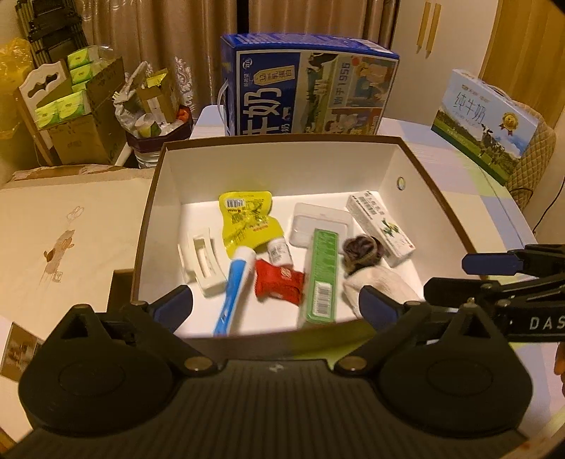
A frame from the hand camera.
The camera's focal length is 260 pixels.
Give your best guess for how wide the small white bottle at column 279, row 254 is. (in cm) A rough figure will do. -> 3 cm or so.
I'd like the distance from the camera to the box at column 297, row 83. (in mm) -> Its depth is about 345 mm.
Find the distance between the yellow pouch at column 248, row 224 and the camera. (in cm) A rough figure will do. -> Approximately 36 cm.
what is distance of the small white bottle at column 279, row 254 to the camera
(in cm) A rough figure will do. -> I'd say 33 cm.
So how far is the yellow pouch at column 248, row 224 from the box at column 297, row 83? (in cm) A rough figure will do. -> Best guess: 22 cm.
